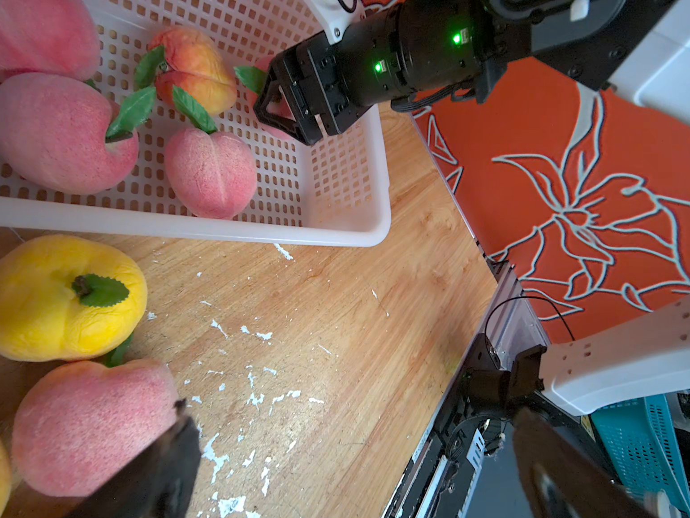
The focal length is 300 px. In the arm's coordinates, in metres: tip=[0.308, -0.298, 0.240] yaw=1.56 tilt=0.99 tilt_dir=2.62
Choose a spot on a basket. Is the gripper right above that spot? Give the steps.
Basket: at (191, 230)
Spot straight below the gripper: (197, 398)
Gap right in the picture ≈ -0.040 m
Gap up in the picture ≈ 0.097 m
Picture right, in the arm's axes = (cos(yaw), sin(yaw)) = (cos(1.56), sin(1.56)) = (0.011, 1.000)
Picture up, in the arm's axes = (-sin(yaw), cos(yaw)) = (-1.000, 0.011)
Move = gap right × picture right + gap up × picture up = -0.040 × (0.011, 1.000) + 0.097 × (-1.000, 0.011) = (-0.097, -0.039) m
Target = tip + move = (0.308, -0.298) + (-0.097, -0.039) = (0.211, -0.337) m
Length of the move = √((-0.097)² + (-0.039)²) = 0.105 m
Lined up (within 0.02 m)? 0.105 ≥ 0.02, so no
